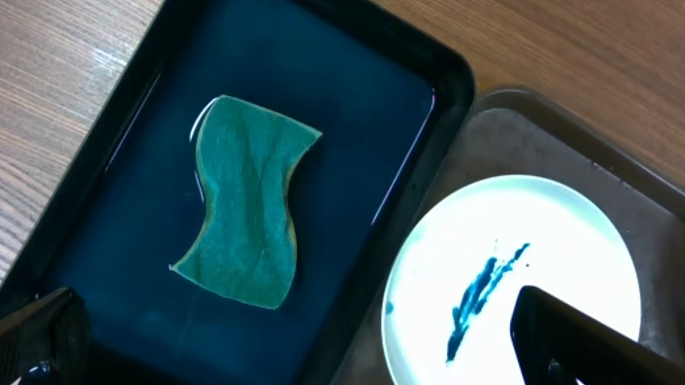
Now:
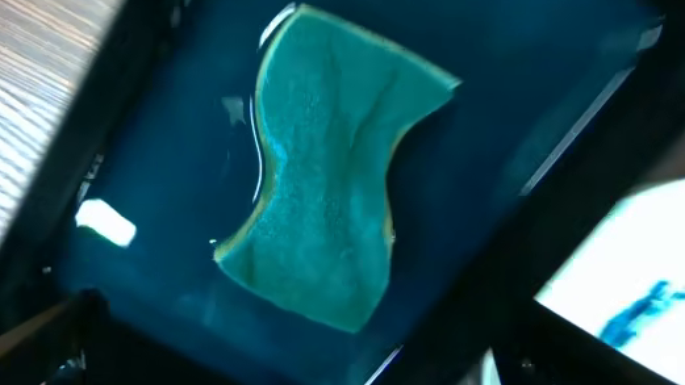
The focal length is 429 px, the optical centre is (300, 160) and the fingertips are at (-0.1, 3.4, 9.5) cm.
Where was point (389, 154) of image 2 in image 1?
[285, 179]
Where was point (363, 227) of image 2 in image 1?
[273, 230]
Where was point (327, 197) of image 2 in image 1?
[247, 210]
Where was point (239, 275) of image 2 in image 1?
[191, 275]
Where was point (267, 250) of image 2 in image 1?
[209, 254]
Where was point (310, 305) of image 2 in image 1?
[243, 292]
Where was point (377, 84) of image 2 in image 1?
[271, 136]
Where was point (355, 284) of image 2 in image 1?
[273, 273]
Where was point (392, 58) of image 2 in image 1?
[278, 120]
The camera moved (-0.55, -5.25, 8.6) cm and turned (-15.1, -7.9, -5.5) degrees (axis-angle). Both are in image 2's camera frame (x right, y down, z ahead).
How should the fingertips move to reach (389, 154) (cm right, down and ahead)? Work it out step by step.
Match in image 1: (285, 179)
Lens distortion: small
Without the rotation = (285, 179) rotated by (15.1, 7.9, 5.5) degrees = (349, 66)
Parallax in y = 66 - 154 = -88 px
Pixels from centre = 66 - 160 = -94 px
Depth = (focal length * move down - pixels from centre * move ahead) / parallax = (429 * (-5.25) - (-94) * 8.6) / (-88) = (-2252.25 - (-808.4)) / (-88) = -1443.85 / (-88) = 16.4 cm
Right of the camera = (x - centre x) * depth / focal length = (389 - 300) * 16.4 / 429 = 3.4 cm
Down from the camera = (y - centre y) * depth / focal length = (154 - 160) * 16.4 / 429 = -0.2 cm
From the fingertips = (right, down, depth) - fingertips = (3.4, -0.2, 16.4) - (-0.1, 3.4, 9.5) = (3.5, -3.6, 6.9) cm
If I closed now, would that point be between the fingertips? no
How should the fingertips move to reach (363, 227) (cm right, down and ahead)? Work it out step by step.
Match in image 1: (273, 230)
Lens distortion: small
Without the rotation = (273, 230) rotated by (15.1, 7.9, 5.5) degrees = (331, 116)
Parallax in y = 116 - 227 = -111 px
Pixels from centre = 116 - 160 = -44 px
Depth = (focal length * move down - pixels from centre * move ahead) / parallax = (429 * (-5.25) - (-44) * 8.6) / (-111) = (-2252.25 - (-378.4)) / (-111) = -1873.85 / (-111) = 16.9 cm
Right of the camera = (x - centre x) * depth / focal length = (363 - 300) * 16.9 / 429 = 2.5 cm
Down from the camera = (y - centre y) * depth / focal length = (227 - 160) * 16.9 / 429 = 2.6 cm
From the fingertips = (right, down, depth) - fingertips = (2.5, 2.6, 16.9) - (-0.1, 3.4, 9.5) = (2.6, -0.8, 7.4) cm
If I closed now, would that point be between the fingertips? no
